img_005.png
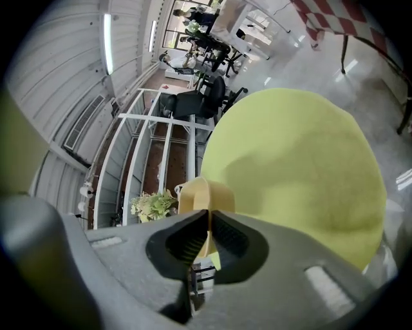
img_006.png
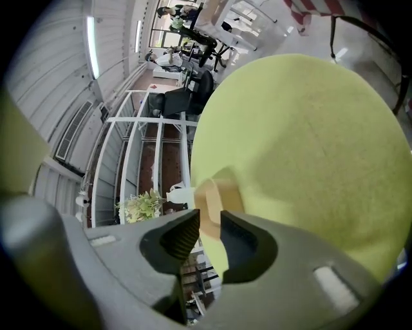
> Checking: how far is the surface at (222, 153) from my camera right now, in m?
0.23
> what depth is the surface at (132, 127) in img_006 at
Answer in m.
2.02
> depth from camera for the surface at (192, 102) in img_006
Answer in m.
1.12
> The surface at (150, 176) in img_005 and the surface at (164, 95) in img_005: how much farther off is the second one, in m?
0.31
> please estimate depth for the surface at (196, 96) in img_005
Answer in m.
1.49
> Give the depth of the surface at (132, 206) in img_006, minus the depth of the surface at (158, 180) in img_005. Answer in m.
-1.54
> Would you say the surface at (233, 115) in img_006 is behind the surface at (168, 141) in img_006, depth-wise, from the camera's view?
No.
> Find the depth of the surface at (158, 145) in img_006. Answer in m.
1.41
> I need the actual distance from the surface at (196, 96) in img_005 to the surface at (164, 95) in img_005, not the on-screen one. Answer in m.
1.30
